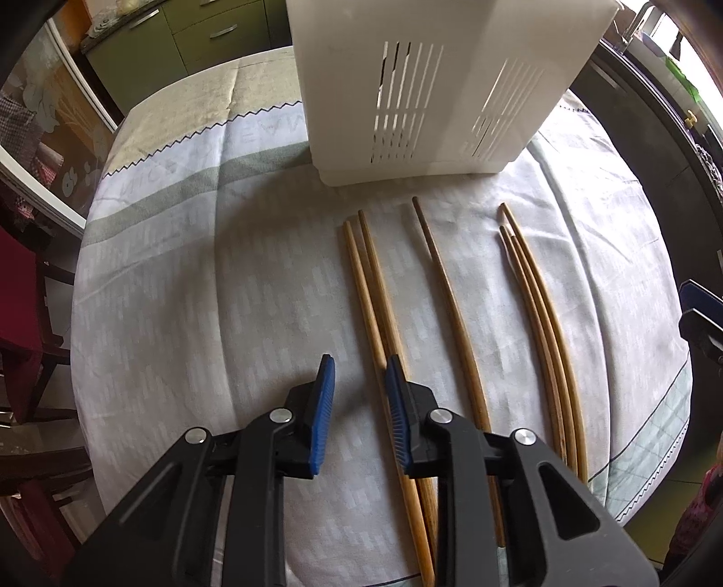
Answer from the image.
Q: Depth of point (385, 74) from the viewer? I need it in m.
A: 0.082
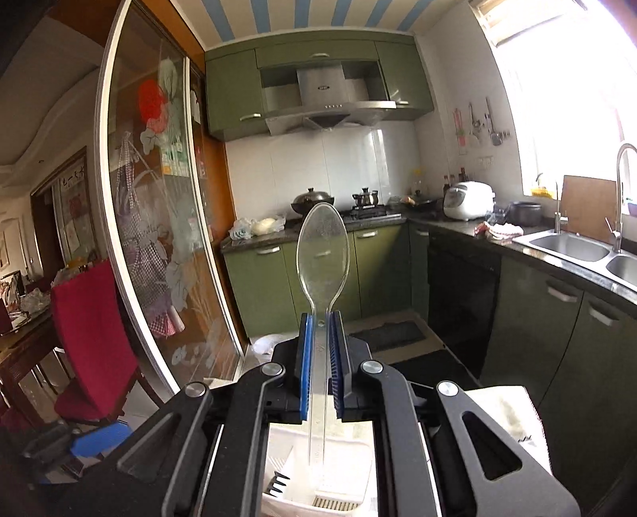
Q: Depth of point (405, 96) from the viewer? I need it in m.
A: 1.481
